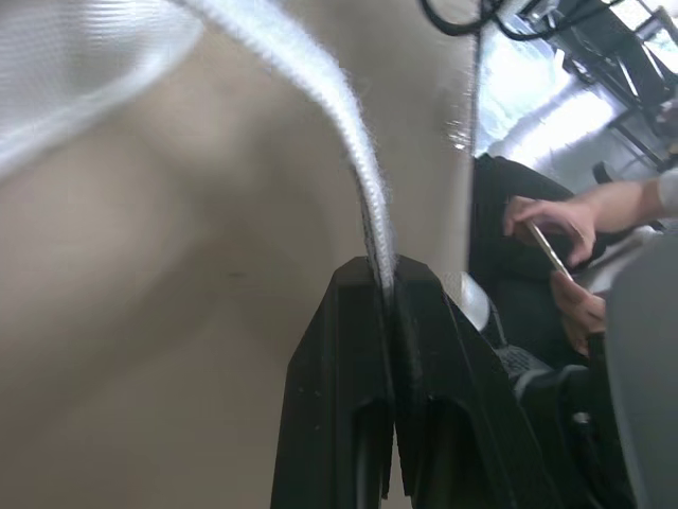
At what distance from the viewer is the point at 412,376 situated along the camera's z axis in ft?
0.204

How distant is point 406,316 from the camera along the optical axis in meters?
0.070

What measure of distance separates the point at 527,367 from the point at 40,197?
28.6 cm

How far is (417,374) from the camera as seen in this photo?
0.202 ft

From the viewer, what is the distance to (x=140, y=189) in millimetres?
109

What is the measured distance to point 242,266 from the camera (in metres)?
0.112

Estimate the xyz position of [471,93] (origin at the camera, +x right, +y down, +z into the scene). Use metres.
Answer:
(0.079, -0.097, 0.258)

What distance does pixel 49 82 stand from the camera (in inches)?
3.69

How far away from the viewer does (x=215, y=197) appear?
120 millimetres

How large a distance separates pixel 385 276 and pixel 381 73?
6.45 inches

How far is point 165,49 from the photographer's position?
127 mm

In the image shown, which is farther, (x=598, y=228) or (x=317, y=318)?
(x=598, y=228)

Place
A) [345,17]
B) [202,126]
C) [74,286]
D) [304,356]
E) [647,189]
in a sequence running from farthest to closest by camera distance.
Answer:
[647,189], [345,17], [202,126], [74,286], [304,356]

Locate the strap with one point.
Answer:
(366,167)

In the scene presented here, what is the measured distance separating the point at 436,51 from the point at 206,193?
0.205m

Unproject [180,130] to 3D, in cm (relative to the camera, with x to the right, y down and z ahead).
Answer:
(-4.9, -3.6, 12.6)

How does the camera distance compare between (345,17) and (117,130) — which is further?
(345,17)

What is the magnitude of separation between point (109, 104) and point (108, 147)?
0.012 meters
